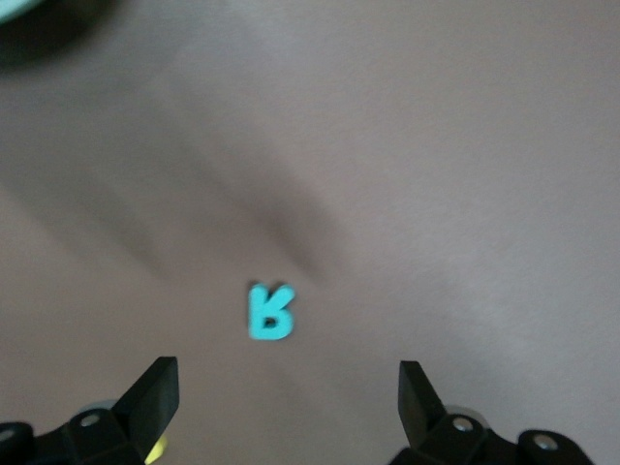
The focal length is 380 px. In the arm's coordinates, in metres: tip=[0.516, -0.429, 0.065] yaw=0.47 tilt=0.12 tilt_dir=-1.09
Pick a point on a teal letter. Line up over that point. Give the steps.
Teal letter: at (269, 315)
Spot straight below the gripper: (296, 312)
Gap right in the picture ≈ -0.016 m
Gap up in the picture ≈ 0.001 m
Picture right, in the arm's axes = (cos(yaw), sin(yaw)) = (cos(0.47), sin(0.47)) = (0.892, 0.453)
Picture up, in the arm's axes = (-sin(yaw), cos(yaw)) = (-0.453, 0.892)
Move = gap right × picture right + gap up × picture up = -0.016 × (0.892, 0.453) + 0.001 × (-0.453, 0.892) = (-0.015, -0.006) m
Target = tip + move = (0.516, -0.429) + (-0.015, -0.006) = (0.501, -0.435) m
Distance to move = √((-0.015)² + (-0.006)²) = 0.016 m
Lined up to begin with (within 0.02 m)? 0.016 < 0.02, so yes
